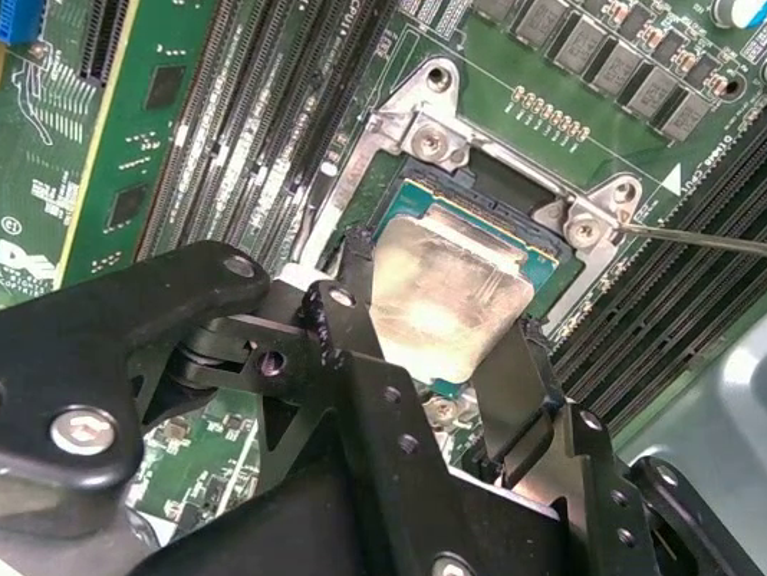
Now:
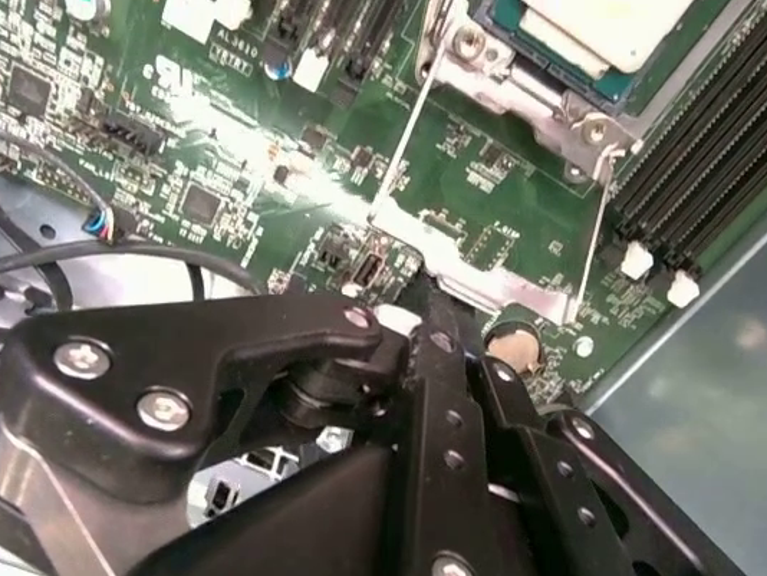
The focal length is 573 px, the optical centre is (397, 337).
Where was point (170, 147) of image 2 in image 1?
hidden
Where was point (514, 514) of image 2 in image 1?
on the gripper
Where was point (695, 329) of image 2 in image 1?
hidden
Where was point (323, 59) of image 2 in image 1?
hidden
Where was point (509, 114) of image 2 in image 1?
hidden
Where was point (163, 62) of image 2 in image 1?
hidden
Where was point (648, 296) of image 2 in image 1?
hidden
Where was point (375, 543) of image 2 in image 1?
on the gripper
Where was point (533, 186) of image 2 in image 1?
hidden
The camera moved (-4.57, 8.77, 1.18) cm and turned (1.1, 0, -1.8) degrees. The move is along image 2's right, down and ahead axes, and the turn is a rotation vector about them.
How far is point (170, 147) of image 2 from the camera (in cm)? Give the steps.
Match in image 1: hidden, so can't triangulate
Estimated depth ≈ 18.0 cm
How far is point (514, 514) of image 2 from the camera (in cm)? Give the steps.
Match in image 1: it moves with the camera, so can't triangulate
Estimated depth ≈ 8.9 cm
